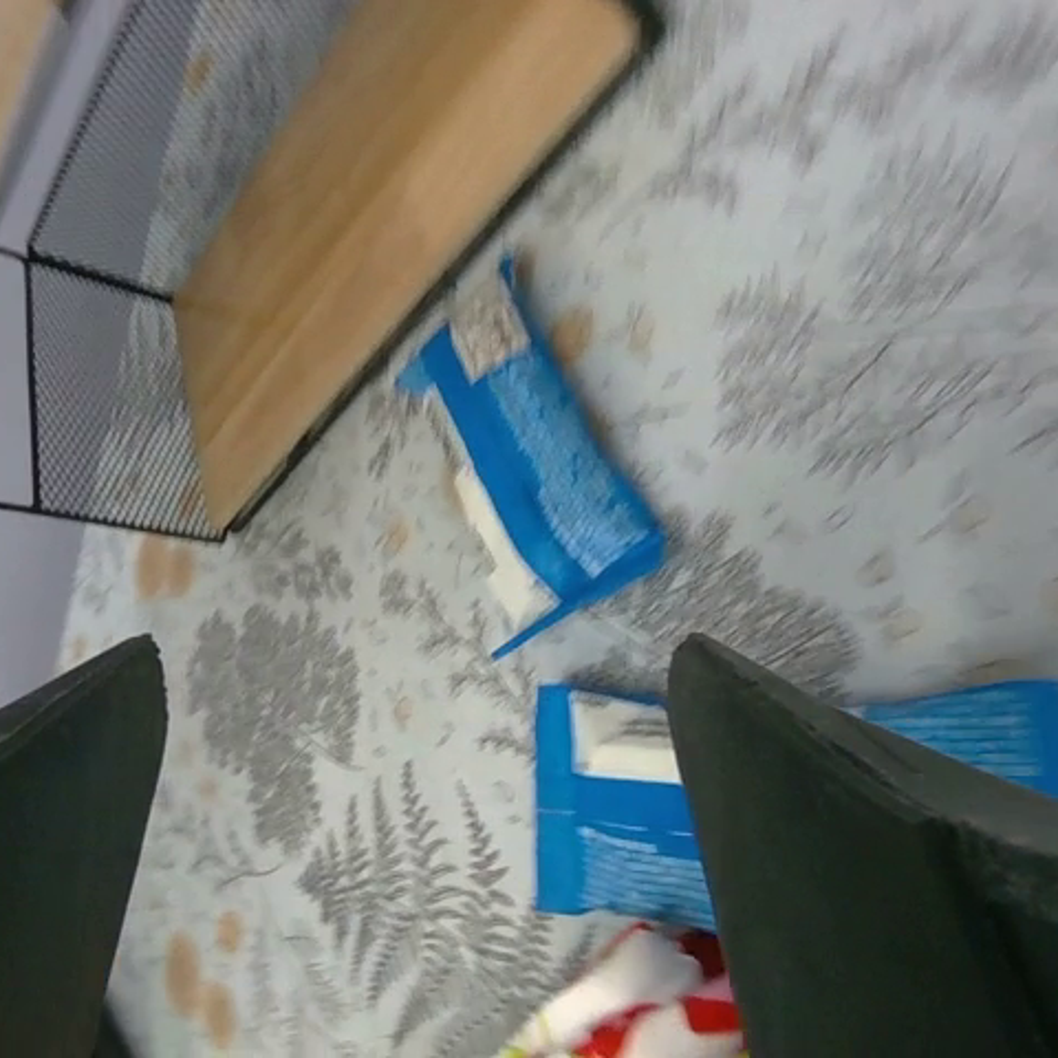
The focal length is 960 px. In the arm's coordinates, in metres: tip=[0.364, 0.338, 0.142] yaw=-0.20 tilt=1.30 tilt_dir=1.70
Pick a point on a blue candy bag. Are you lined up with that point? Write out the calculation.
Blue candy bag: pixel (565, 523)
Where the gripper would land if it went straight down: (822, 706)
Gap right in the picture ≈ -0.063 m
Gap up in the picture ≈ 0.057 m
Picture right, in the arm's axes = (cos(yaw), sin(yaw)) = (cos(-0.20), sin(-0.20)) = (0.980, -0.199)
Picture up, in the arm's axes = (-sin(yaw), cos(yaw)) = (0.199, 0.980)
Move = gap right × picture right + gap up × picture up = -0.063 × (0.980, -0.199) + 0.057 × (0.199, 0.980) = (-0.050, 0.068) m
Target = tip + move = (0.364, 0.338) + (-0.050, 0.068) = (0.314, 0.406) m
Length of the move = √((-0.050)² + 0.068²) = 0.084 m
Lined up (within 0.02 m)? 0.084 ≥ 0.02, so no
